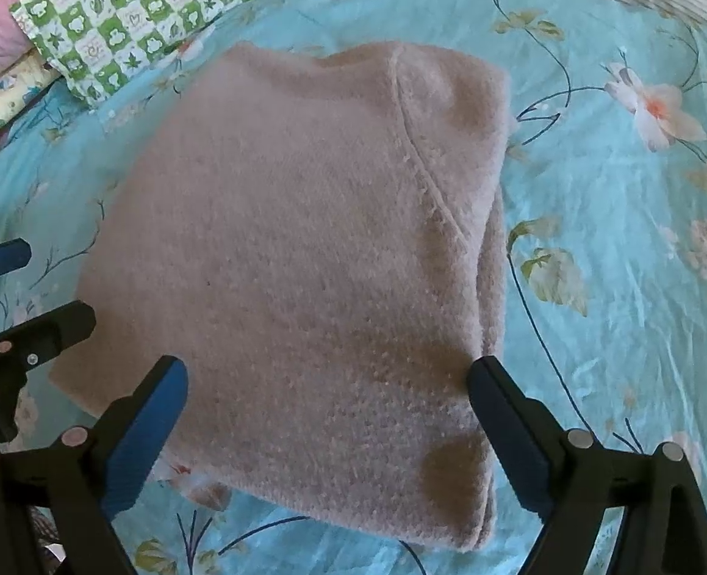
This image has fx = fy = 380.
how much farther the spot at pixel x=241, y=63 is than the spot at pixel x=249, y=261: 2.7 inches
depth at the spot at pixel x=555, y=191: 7.8 inches
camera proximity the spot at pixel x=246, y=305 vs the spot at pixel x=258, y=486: the spot at pixel x=258, y=486
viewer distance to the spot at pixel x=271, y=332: 5.6 inches
